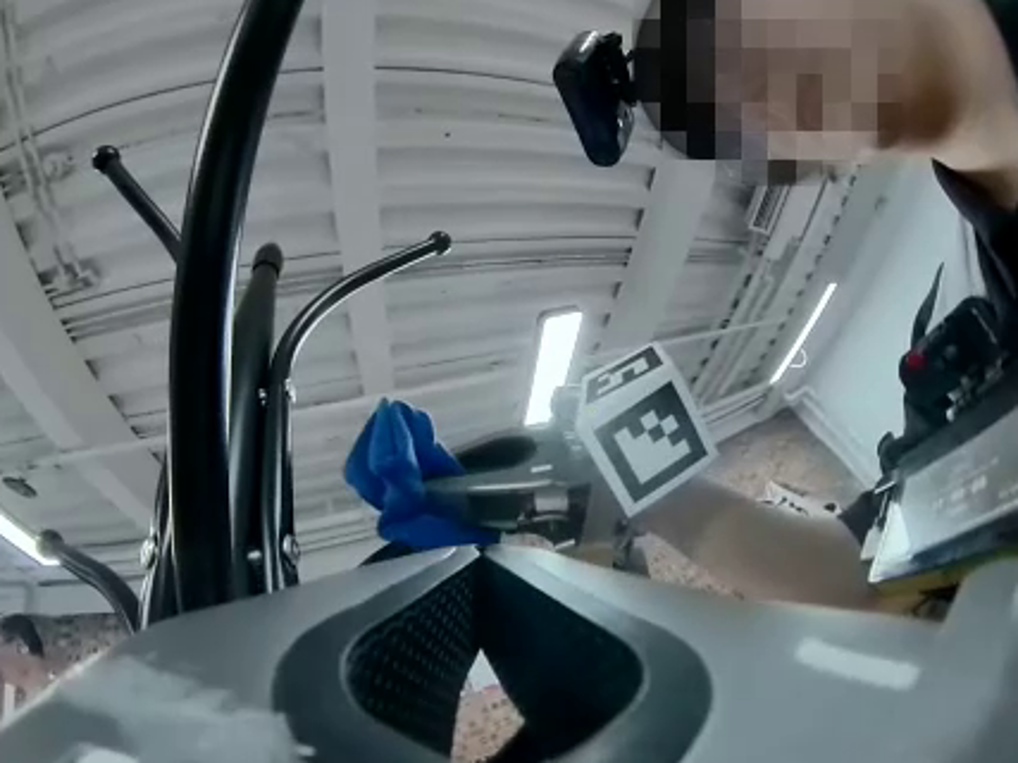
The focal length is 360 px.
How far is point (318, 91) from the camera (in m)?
1.087
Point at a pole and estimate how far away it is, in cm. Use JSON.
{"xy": [210, 387], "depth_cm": 7.2}
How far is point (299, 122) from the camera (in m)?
1.133
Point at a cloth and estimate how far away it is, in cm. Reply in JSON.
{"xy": [399, 468], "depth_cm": 21.5}
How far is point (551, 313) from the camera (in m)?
1.448
